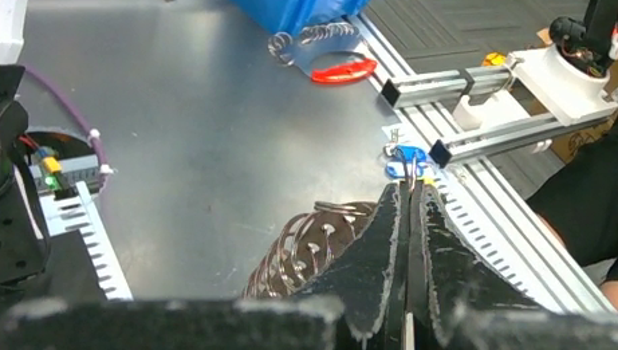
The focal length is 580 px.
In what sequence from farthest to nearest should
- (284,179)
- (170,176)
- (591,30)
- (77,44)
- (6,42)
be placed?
(591,30), (77,44), (284,179), (170,176), (6,42)

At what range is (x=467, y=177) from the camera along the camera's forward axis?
70.5 cm

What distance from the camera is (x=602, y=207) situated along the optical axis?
860 millimetres

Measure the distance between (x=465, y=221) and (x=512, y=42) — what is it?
7.881ft

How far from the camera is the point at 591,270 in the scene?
0.94 meters

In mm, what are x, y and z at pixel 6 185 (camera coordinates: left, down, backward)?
(230, 6, -501)

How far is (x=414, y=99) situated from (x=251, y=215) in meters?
0.31

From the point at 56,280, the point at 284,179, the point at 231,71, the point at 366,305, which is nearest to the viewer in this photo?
the point at 366,305

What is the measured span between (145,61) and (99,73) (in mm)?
51

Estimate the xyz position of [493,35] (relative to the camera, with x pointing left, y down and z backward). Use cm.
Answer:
(-92.4, -69.9, -275.7)

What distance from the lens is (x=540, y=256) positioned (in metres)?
0.65

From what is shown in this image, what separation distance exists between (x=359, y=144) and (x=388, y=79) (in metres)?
0.12

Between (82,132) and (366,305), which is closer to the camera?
(366,305)

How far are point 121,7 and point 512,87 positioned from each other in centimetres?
56.4

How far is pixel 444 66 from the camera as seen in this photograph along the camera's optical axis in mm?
2413

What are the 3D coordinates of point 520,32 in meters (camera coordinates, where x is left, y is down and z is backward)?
(-1.122, -0.755, -2.897)

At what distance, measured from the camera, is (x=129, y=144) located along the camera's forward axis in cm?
59.0

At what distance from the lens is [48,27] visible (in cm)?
66.5

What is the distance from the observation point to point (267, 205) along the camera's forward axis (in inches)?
23.19

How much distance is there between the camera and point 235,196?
0.58 m

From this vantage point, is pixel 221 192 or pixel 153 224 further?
pixel 221 192

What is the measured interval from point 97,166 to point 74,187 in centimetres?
2.7

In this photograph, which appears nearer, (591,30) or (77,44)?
(77,44)
